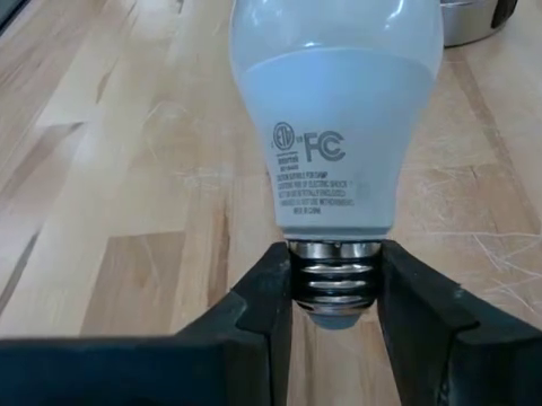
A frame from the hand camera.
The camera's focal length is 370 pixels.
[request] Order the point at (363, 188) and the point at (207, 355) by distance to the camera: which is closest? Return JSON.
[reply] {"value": "point at (207, 355)"}
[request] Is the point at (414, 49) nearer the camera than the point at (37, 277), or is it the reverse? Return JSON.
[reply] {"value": "point at (414, 49)"}
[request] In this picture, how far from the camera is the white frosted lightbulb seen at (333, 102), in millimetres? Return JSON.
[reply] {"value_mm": 84}
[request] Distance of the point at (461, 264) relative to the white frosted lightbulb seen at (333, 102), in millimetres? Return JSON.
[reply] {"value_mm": 116}
